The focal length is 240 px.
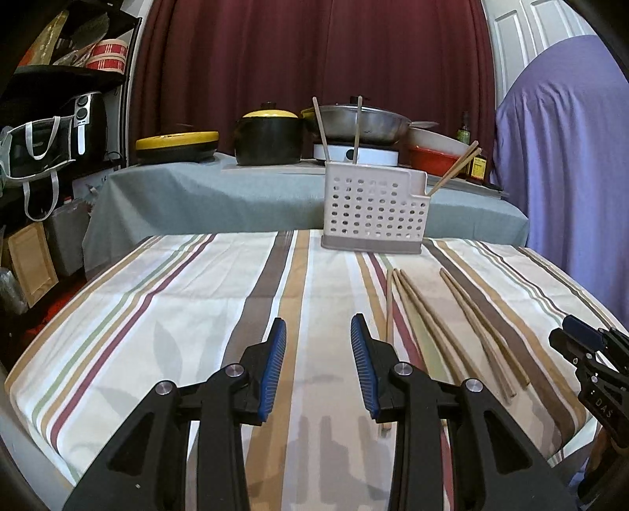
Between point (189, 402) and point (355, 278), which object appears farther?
point (355, 278)

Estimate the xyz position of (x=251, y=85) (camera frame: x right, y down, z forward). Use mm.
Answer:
(-296, -797, 825)

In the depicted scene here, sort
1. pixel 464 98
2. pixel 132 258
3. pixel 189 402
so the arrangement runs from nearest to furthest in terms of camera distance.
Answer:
pixel 189 402 → pixel 132 258 → pixel 464 98

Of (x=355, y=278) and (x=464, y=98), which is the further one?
(x=464, y=98)

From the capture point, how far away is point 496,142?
2.428 feet

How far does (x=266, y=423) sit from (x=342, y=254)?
296mm

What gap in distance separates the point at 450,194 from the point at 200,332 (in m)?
0.649

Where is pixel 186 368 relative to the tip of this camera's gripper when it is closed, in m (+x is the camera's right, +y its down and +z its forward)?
(-0.112, 0.054, 0.040)

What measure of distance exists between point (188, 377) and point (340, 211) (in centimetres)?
32.2

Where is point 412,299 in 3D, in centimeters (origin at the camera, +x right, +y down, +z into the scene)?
(11.8, 4.3, 28.0)

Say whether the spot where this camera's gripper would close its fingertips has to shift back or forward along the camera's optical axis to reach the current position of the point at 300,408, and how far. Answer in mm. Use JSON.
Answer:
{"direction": "forward", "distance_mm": 20}

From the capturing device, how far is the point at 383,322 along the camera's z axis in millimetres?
243

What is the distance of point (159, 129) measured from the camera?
0.842 metres

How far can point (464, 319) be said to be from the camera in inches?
9.59

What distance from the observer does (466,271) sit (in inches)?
14.14

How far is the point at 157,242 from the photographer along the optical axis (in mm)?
416

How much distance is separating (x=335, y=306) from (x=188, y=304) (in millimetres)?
171

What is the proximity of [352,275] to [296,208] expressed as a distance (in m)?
0.263

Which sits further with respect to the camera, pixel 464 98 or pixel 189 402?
pixel 464 98

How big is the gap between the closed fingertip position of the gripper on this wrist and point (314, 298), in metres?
0.150

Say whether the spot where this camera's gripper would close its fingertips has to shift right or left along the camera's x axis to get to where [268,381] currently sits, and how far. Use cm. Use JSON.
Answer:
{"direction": "left", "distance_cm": 1.7}

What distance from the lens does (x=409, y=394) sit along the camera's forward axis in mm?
64

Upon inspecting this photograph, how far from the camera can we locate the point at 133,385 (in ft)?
0.459

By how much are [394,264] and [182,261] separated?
0.342 metres

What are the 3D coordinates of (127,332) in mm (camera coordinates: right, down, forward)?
(-205, 73, 192)

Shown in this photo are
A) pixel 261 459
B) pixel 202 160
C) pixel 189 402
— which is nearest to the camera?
pixel 189 402

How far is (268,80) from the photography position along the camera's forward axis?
32.23 inches
